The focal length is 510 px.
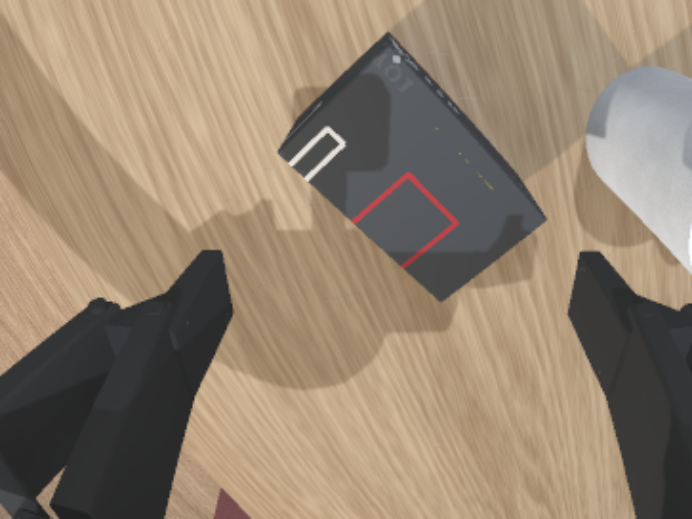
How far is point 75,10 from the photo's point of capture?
7.96 inches

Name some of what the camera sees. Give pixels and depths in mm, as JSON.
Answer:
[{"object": "mug", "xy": [679, 163], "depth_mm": 141}, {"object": "box", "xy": [410, 170], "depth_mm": 181}]

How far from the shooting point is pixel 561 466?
1.133 ft

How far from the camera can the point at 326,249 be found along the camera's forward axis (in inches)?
10.18

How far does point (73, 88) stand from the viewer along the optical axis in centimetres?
22.2

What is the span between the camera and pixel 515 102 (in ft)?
0.701

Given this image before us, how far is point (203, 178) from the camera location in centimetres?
24.3

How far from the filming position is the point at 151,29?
20.7 centimetres

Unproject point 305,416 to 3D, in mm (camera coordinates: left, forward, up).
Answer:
(27, 324, -103)

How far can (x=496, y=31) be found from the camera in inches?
7.81

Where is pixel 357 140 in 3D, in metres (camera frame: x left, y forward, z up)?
(-0.004, 0.176, 0.042)
